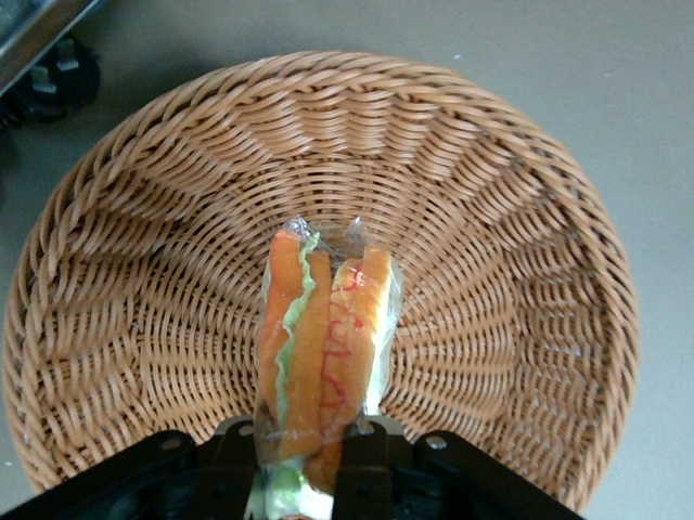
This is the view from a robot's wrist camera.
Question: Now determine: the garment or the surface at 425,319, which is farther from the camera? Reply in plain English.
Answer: I don't see the garment anywhere in the frame.

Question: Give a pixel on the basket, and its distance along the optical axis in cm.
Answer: 488,216, 22 cm

